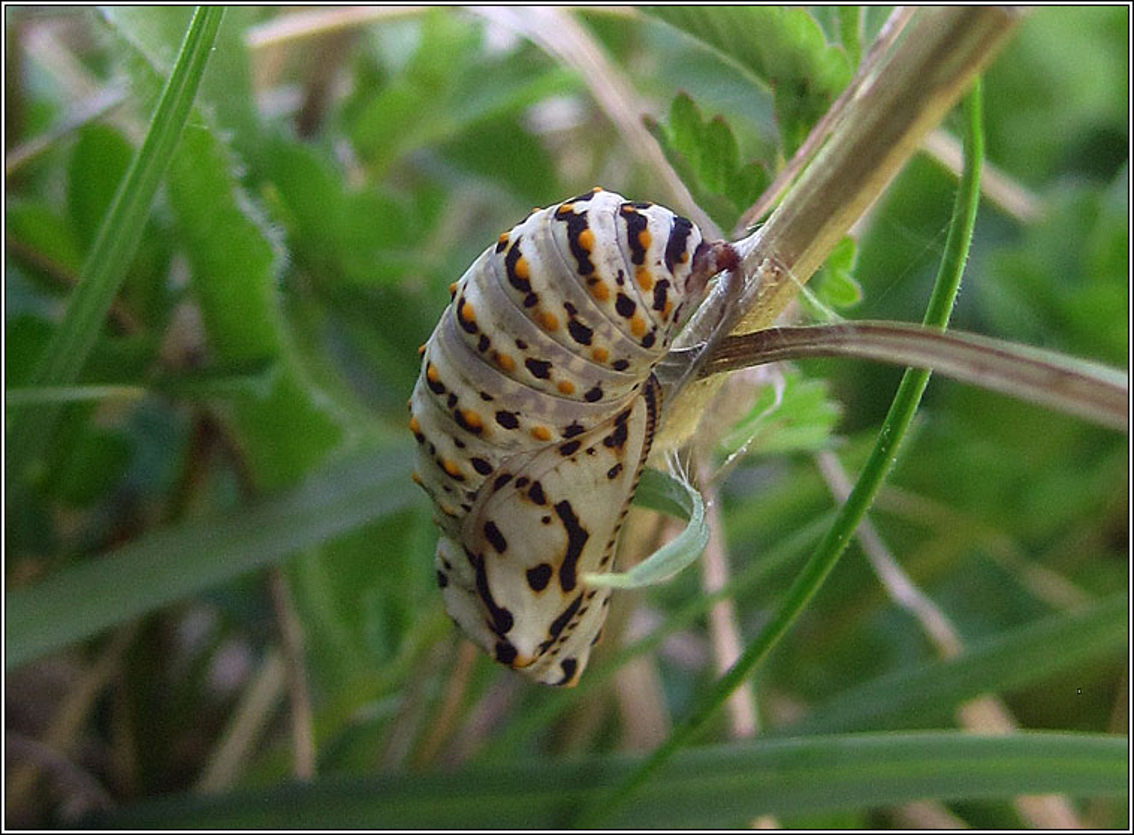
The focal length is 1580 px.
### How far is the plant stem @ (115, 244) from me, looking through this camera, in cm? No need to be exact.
Somewhere near 6 cm.

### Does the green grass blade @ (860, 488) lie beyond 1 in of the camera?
Yes.

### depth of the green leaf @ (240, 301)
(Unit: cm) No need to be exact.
The green leaf @ (240, 301) sits about 7 cm away.

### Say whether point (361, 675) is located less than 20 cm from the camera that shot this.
Yes.

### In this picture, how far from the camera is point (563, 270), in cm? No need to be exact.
5 cm, roughly.

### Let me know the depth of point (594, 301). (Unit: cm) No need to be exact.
5 cm or so.

